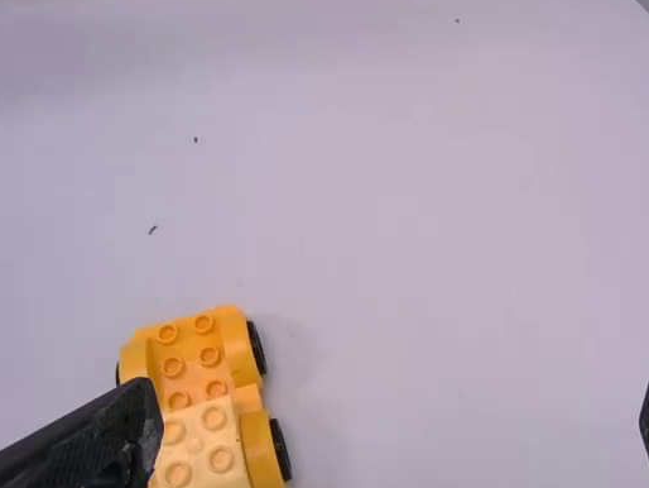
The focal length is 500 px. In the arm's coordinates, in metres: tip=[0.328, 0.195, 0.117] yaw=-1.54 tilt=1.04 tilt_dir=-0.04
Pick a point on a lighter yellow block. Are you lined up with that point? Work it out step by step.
Lighter yellow block: at (202, 458)
Going straight down, the gripper lands at: (365, 486)
Gap right in the image ~ -0.065 m
Gap up in the image ~ 0.005 m
Image right, in the arm's axes = (cos(yaw), sin(yaw)) = (cos(-1.54), sin(-1.54)) = (0.031, -1.000)
Image up, in the arm's axes = (-sin(yaw), cos(yaw)) = (1.000, 0.031)
Move = gap right * image right + gap up * image up = -0.065 * (0.031, -1.000) + 0.005 * (1.000, 0.031) = (0.003, 0.065) m
New position = tip + move = (0.328, 0.195) + (0.003, 0.065) = (0.331, 0.260) m
Distance to move = sqrt(0.003**2 + 0.065**2) = 0.065 m
Lined up (within 0.02 m)? 0.065 >= 0.02, so no
